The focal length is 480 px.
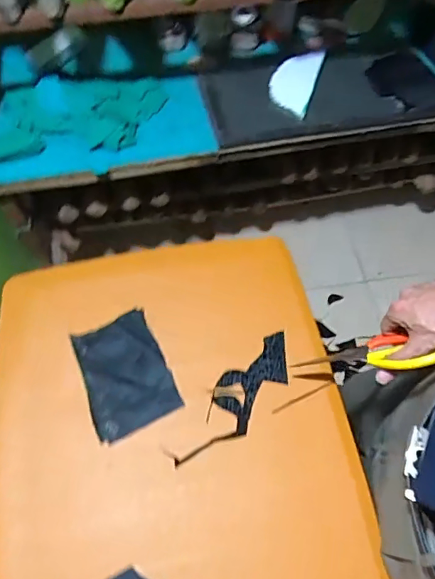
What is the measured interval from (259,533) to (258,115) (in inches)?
34.30

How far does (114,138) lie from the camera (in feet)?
3.459

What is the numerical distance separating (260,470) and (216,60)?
0.994 metres

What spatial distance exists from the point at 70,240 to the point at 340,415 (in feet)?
3.220

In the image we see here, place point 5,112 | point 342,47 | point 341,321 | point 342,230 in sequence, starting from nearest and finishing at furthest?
point 5,112 → point 342,47 → point 341,321 → point 342,230

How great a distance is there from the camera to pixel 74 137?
3.467 ft

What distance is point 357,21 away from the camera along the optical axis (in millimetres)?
1258

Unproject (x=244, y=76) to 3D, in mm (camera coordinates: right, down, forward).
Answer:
(68, -521, 1184)

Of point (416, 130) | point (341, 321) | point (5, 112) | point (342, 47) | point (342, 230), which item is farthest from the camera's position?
point (342, 230)

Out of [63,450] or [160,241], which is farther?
[160,241]

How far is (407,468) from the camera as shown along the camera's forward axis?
1.586ft

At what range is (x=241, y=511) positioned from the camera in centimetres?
61.8

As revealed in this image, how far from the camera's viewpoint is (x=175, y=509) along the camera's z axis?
61.0 cm

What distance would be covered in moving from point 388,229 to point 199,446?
1384mm

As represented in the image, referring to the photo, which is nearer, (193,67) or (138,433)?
(138,433)

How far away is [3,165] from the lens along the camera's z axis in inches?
40.57

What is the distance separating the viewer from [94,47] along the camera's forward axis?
1.150 meters

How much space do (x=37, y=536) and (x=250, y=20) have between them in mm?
1131

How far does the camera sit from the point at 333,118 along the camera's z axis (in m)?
1.084

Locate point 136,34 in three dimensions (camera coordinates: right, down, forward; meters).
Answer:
(-0.195, -0.615, 1.172)

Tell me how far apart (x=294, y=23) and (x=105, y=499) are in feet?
3.817

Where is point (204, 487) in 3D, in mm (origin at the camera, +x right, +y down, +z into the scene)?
(-17, 263, 625)
